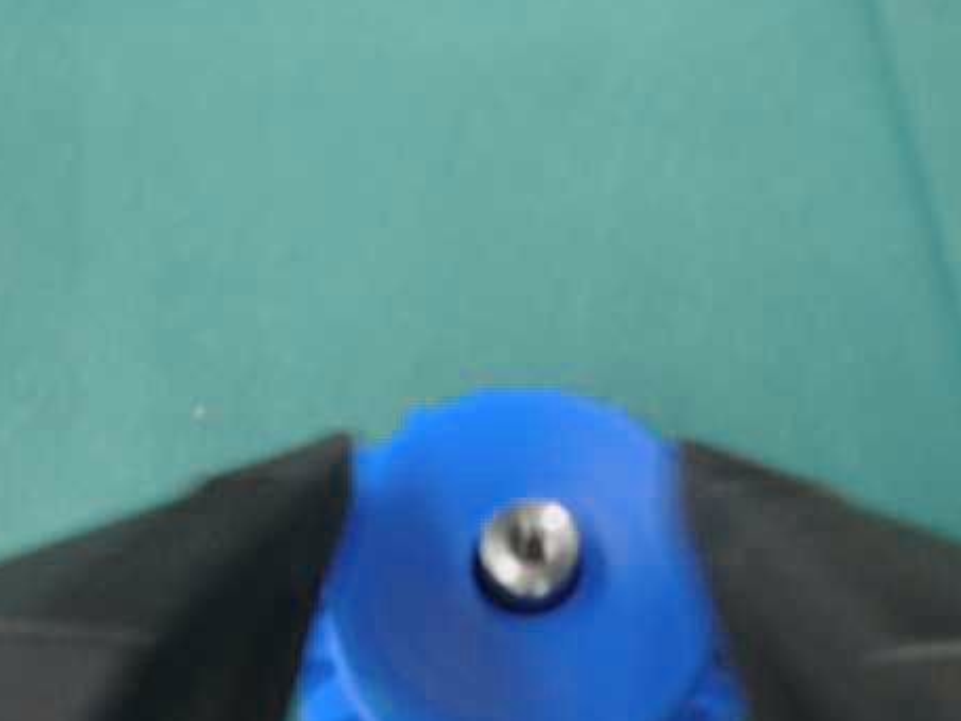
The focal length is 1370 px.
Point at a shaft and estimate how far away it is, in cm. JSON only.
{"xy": [530, 547], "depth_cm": 16.6}
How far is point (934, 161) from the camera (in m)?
0.253
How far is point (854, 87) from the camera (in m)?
0.260
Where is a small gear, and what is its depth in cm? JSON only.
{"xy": [513, 620], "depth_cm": 16.5}
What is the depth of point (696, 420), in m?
0.227
